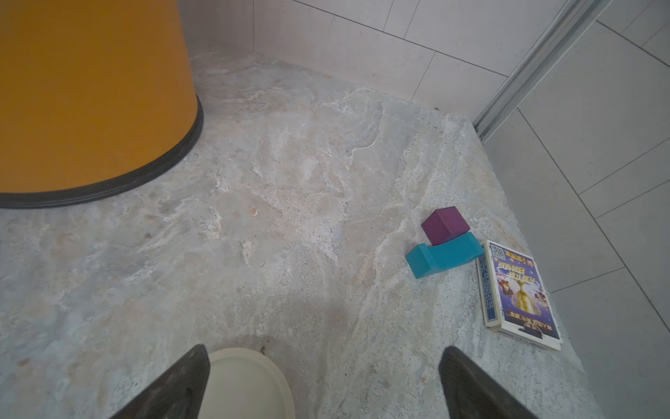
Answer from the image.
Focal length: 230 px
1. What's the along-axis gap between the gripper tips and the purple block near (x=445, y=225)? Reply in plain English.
Only counting the approach direction, the purple block near (x=445, y=225) is forward of the fingertip plane by 16.2 cm.
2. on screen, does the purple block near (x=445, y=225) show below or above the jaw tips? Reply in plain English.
The purple block near (x=445, y=225) appears above the jaw tips in the 2D image.
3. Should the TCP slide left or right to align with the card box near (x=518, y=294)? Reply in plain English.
Relative to the end effector, the card box near (x=518, y=294) falls on the right.
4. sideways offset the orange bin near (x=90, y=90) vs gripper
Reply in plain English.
In the left-right direction, the orange bin near (x=90, y=90) is displaced from the claw by 16.8 cm left.
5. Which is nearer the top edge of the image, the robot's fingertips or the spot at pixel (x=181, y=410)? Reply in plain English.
The robot's fingertips are closer to the top edge than the spot at pixel (x=181, y=410).
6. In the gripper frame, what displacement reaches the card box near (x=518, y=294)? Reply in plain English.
Measured from the fingertips in gripper coordinates, the card box near (x=518, y=294) lies 19.5 cm right, 8.2 cm down and 12.2 cm forward.
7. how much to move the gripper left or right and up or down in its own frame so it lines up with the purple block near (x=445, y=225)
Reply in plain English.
To line the gripper up with the purple block near (x=445, y=225) in its own frame, it should move 12.6 cm right and 2.9 cm down.
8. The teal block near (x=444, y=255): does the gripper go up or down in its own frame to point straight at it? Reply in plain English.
To aim directly at the teal block near (x=444, y=255), the end effector must shift, in its own frame, down.
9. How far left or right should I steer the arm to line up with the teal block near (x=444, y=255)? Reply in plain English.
The left-right offset of the teal block near (x=444, y=255) with respect to the end effector is 12.2 cm right.
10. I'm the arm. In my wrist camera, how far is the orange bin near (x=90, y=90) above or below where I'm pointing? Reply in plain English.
In the eye-in-hand camera, the up/down gap between the gripper's aim and the orange bin near (x=90, y=90) is 9.0 cm up.
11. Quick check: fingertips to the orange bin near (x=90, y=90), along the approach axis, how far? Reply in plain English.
Along where the gripper points, the separation between its tips and the orange bin near (x=90, y=90) is 12.3 cm.
